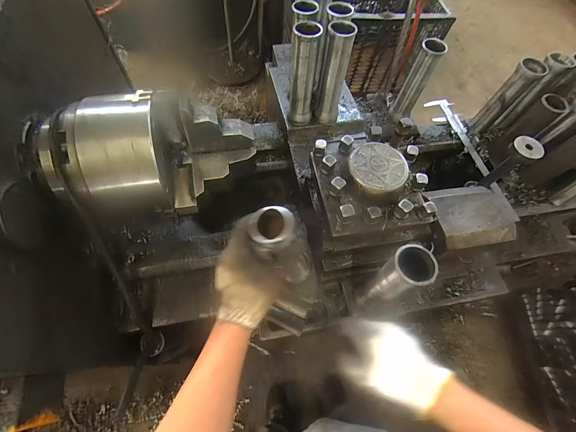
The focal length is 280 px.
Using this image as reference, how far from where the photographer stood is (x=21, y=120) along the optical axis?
403 millimetres

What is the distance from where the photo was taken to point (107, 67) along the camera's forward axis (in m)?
0.68

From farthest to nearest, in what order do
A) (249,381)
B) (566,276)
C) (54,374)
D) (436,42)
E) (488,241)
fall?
(249,381) > (566,276) > (436,42) > (488,241) > (54,374)

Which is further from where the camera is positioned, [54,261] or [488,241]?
[488,241]

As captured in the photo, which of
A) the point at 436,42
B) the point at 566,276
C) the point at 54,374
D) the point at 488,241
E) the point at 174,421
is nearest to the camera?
the point at 174,421

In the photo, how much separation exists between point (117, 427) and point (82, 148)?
1212 millimetres

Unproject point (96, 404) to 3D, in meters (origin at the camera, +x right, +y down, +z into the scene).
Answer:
(-0.752, 0.739, 1.086)

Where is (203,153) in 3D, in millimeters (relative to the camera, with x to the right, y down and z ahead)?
(-140, -102, 455)

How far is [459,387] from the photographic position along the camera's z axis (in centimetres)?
32.4

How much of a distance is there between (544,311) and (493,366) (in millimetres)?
329

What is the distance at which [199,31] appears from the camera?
1.89m

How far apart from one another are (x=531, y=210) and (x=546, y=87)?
0.937ft

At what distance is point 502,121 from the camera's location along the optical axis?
73.0cm

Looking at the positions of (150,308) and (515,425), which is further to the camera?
(150,308)

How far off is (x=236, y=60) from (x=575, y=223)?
85.20 inches

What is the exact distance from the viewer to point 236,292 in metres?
0.35

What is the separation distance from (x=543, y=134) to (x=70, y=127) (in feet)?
2.94

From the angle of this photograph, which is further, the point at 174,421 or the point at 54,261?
the point at 54,261

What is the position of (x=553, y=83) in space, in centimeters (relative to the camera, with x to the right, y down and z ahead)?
(60.8, -30.4, 63.4)

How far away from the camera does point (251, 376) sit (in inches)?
47.72

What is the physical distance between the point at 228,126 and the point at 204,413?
1.331 ft

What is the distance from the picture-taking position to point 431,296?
1.706 feet

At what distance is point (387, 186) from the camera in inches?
14.43
